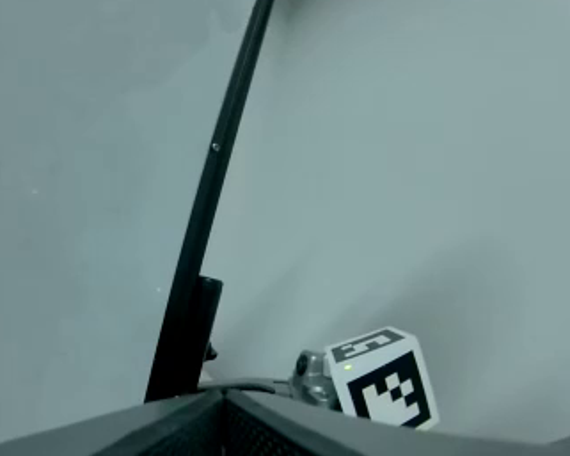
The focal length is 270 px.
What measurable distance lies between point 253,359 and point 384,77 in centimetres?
108.5

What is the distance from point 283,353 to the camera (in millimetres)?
821

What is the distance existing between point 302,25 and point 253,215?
105.4cm

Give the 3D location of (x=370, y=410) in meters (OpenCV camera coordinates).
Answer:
(0.106, 0.202, 0.268)

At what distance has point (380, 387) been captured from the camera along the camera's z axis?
280mm

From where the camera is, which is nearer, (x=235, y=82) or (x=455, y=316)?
(x=235, y=82)

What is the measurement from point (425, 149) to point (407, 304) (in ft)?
1.373

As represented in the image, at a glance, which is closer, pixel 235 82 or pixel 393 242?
pixel 235 82

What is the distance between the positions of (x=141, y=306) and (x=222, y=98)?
0.553 feet

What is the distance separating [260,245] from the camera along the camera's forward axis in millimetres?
1027

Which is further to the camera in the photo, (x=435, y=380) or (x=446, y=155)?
(x=446, y=155)

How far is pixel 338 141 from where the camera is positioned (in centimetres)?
94.3

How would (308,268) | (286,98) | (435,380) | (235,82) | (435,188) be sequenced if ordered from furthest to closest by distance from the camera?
(286,98) > (308,268) > (435,188) > (435,380) > (235,82)

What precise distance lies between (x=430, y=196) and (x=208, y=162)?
0.670 metres

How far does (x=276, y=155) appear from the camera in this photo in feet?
3.683

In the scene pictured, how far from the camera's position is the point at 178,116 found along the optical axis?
0.550 ft

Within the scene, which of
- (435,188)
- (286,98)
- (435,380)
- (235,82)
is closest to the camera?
(235,82)

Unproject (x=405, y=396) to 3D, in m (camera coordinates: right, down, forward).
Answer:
(0.152, 0.192, 0.281)

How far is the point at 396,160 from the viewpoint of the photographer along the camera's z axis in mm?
787

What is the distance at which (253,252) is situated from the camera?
1042 millimetres

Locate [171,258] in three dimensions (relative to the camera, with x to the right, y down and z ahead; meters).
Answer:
(-0.077, 0.020, 0.171)

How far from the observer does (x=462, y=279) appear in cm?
59.1

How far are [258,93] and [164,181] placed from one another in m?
1.244
